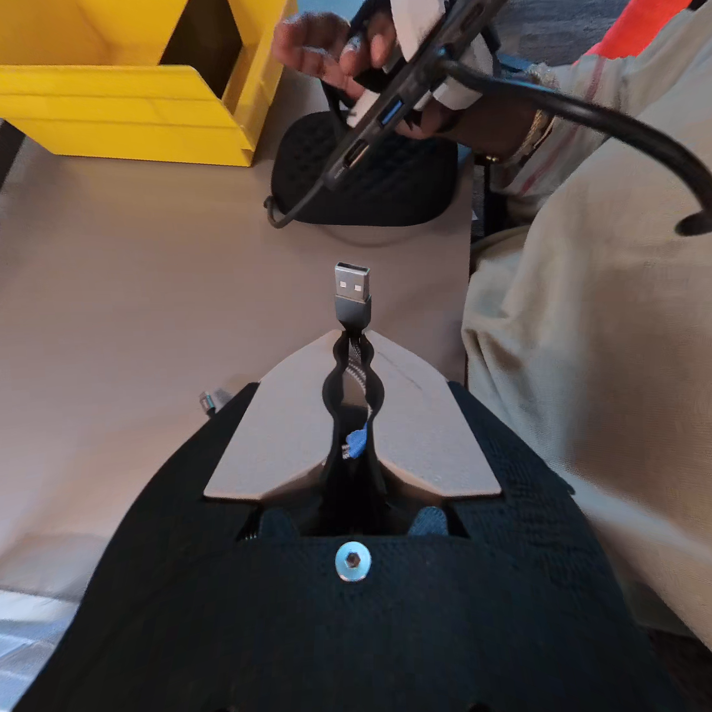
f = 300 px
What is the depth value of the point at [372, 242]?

0.289 meters.

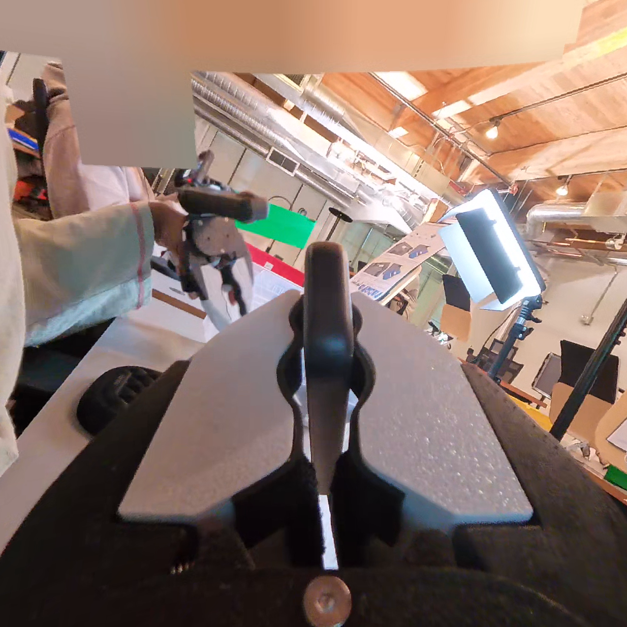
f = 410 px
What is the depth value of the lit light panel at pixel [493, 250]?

0.927 meters.

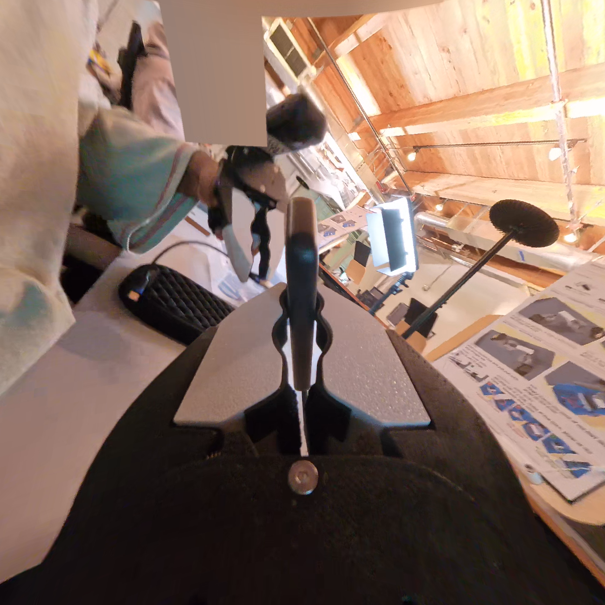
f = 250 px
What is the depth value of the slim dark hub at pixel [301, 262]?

0.087 meters.

